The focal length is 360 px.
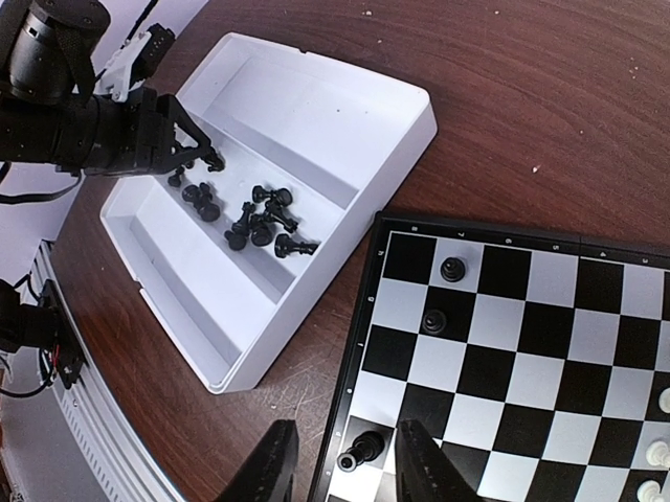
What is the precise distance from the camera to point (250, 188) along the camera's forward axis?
12.56 inches

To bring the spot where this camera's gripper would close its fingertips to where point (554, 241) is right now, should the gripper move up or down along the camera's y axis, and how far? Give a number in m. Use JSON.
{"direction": "up", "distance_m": 0.059}

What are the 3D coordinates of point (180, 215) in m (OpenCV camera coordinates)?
(-0.169, -0.034, 0.349)

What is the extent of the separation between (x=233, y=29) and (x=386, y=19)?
9.27 inches

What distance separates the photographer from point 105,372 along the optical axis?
0.35 m

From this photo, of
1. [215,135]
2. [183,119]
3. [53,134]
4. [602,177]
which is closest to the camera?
[53,134]

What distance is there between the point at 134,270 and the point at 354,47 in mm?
312

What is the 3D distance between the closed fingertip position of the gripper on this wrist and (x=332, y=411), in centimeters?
14.3

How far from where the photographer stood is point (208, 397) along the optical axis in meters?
0.28

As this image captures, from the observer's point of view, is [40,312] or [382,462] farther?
[40,312]

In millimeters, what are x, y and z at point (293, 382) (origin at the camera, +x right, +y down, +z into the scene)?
(-36, 103, 257)

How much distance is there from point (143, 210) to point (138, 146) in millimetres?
177

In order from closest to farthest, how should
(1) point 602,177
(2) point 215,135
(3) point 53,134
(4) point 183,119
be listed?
(3) point 53,134 < (1) point 602,177 < (4) point 183,119 < (2) point 215,135

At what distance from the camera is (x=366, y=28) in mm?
325

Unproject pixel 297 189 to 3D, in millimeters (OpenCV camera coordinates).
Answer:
(-36, -49, 297)

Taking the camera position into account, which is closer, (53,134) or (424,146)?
(53,134)

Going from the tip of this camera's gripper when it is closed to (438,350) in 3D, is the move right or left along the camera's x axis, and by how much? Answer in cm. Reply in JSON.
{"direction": "right", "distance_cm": 5.9}

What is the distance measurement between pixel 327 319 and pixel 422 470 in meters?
0.20

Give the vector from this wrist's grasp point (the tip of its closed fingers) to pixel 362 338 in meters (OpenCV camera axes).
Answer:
(0.013, 0.005, 0.137)

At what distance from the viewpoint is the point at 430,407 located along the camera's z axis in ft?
0.66

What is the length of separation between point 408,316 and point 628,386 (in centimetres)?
15.2

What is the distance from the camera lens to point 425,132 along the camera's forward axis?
0.25 meters

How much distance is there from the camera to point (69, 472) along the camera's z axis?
340mm

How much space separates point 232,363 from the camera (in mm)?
279

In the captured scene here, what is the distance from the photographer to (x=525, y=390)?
0.18 meters

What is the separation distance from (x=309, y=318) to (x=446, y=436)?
132 mm
